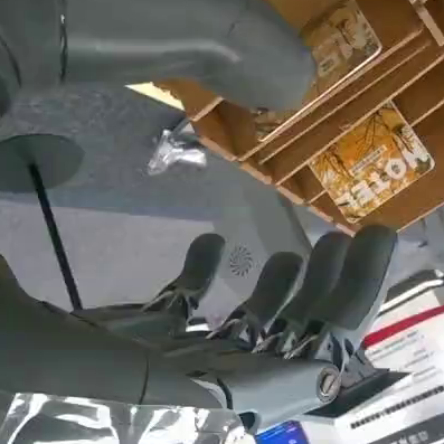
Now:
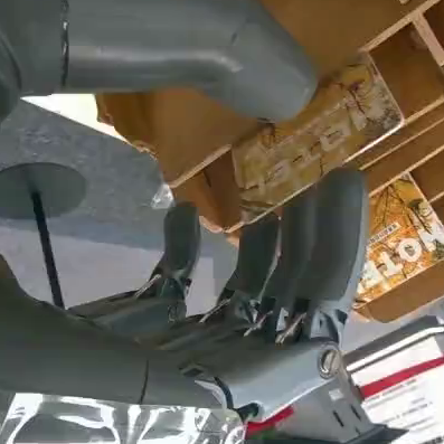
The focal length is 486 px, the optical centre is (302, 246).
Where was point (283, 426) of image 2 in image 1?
hidden
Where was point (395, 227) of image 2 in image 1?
[382, 150]
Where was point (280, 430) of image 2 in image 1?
hidden
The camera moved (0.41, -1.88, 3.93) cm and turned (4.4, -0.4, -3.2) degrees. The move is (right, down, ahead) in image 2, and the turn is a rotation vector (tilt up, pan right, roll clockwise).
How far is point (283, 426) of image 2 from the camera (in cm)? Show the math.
Same point in image 1: hidden, so can't triangulate
Depth ~ 128.7 cm
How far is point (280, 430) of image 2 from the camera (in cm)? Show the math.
Same point in image 1: hidden, so can't triangulate
Depth ~ 128.3 cm
